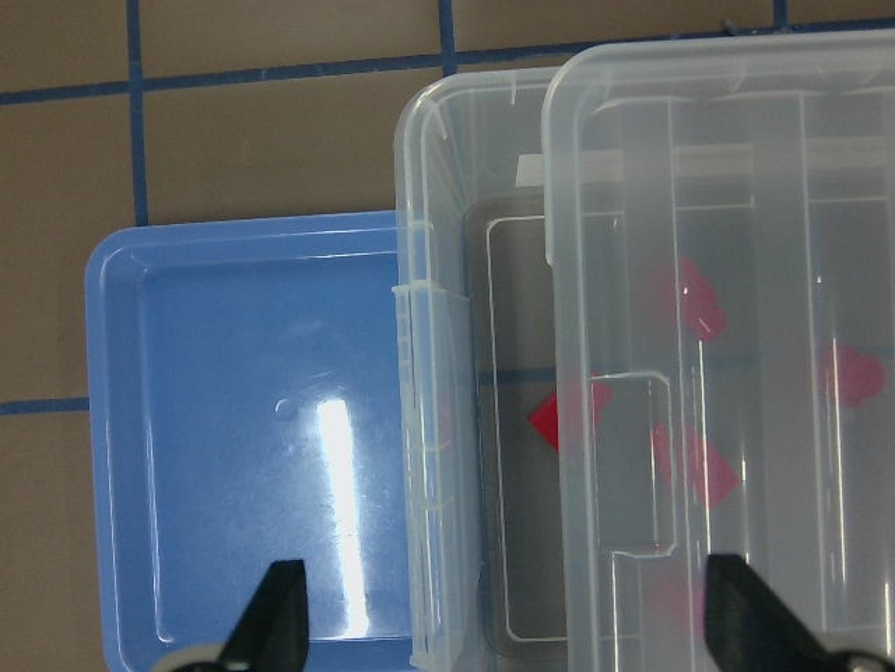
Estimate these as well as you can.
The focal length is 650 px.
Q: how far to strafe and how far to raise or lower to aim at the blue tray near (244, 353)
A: 17.0 centimeters to the left; 0.9 centimeters up
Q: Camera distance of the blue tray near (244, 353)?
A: 48.4 centimeters
